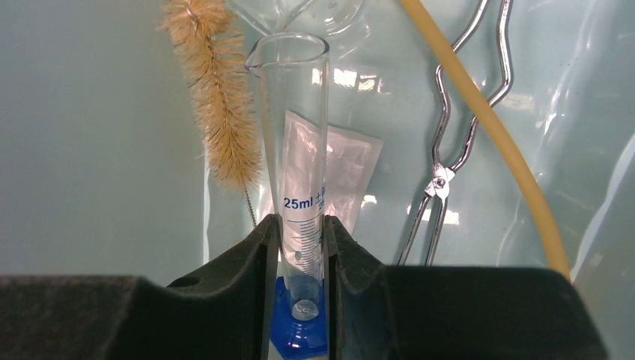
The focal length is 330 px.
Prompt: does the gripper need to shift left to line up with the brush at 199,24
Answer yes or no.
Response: Yes

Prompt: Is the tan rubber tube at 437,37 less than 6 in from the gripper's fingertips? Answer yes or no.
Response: Yes

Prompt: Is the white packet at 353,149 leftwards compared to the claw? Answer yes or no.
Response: No

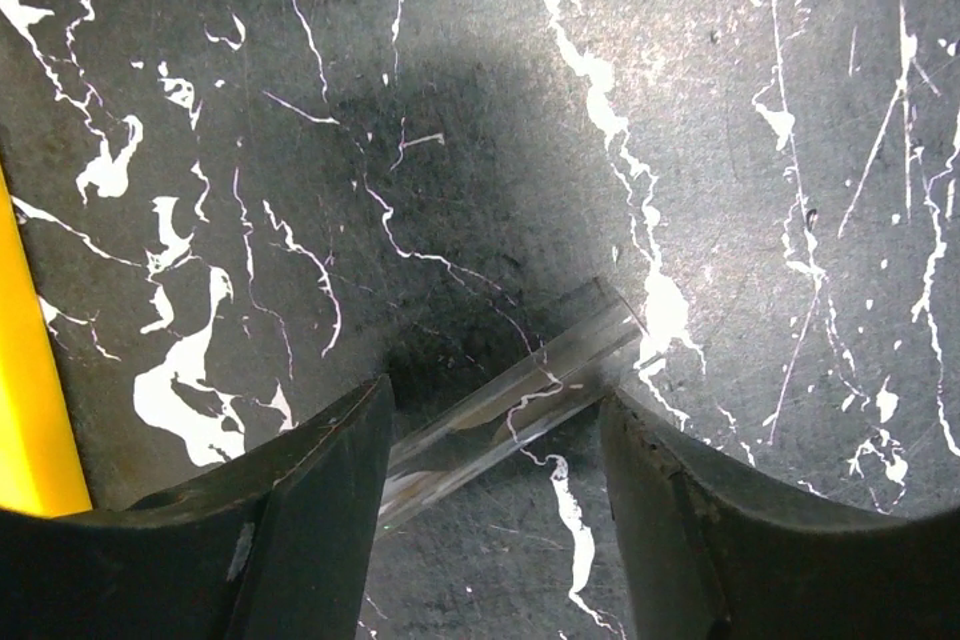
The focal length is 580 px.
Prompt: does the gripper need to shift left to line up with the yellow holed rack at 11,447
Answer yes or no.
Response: Yes

